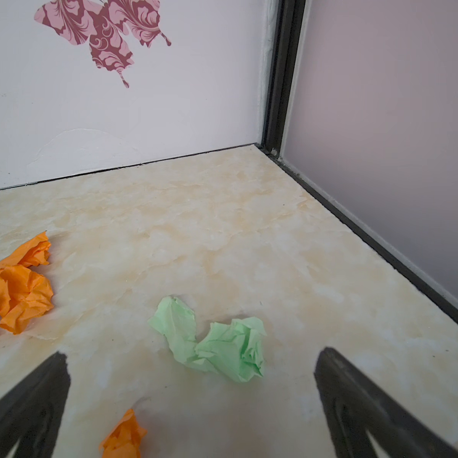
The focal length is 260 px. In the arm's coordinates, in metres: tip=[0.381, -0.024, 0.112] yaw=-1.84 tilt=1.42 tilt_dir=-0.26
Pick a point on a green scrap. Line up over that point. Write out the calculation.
Green scrap: pixel (232, 348)
Spot straight below the gripper: (199, 454)
Error right in the image ≈ 0.026 m
Error up in the image ≈ 0.051 m
Image right, in the arm's axes = (cos(yaw), sin(yaw)) = (cos(-1.84), sin(-1.84)) = (-0.266, -0.964)
Image up, in the arm's axes = (-sin(yaw), cos(yaw)) = (0.964, -0.266)
Move = error right × image right + error up × image up = 0.026 × (-0.266, -0.964) + 0.051 × (0.964, -0.266) = (0.042, -0.039) m
Goal = tip + move = (0.381, -0.024) + (0.042, -0.039) = (0.423, -0.063) m
Length of the move = √(0.042² + (-0.039)²) = 0.057 m
Lined up already (within 0.02 m)? 0.057 ≥ 0.02, so no
